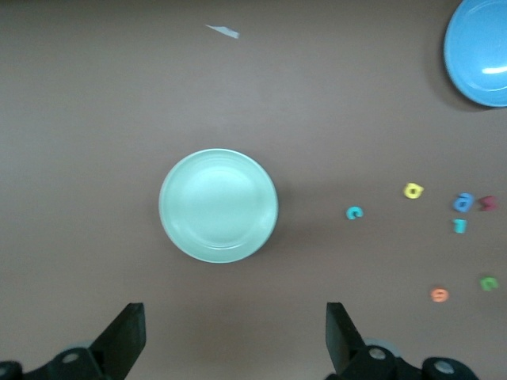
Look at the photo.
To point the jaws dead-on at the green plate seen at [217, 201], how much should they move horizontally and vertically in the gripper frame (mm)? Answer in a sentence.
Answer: Lining the jaws up with the green plate seen at [217, 201] requires a translation of 57 mm left and 16 mm up.
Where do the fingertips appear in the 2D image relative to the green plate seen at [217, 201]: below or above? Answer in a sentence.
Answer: The fingertips appear below the green plate seen at [217, 201] in the 2D image.
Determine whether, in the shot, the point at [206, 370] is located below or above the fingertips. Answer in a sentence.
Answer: In the shot, the point at [206, 370] is below the fingertips.
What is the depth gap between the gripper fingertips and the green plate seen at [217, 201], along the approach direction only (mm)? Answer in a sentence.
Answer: To be level with the green plate seen at [217, 201], the gripper must still advance 375 mm.
